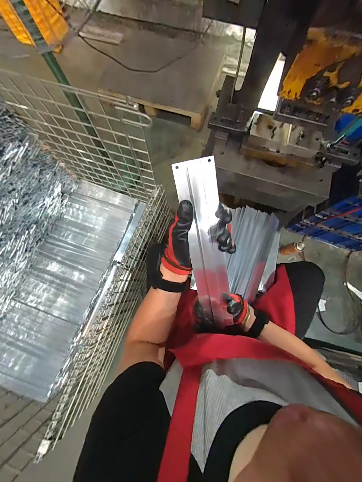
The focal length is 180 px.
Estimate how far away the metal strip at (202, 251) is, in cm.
31.9
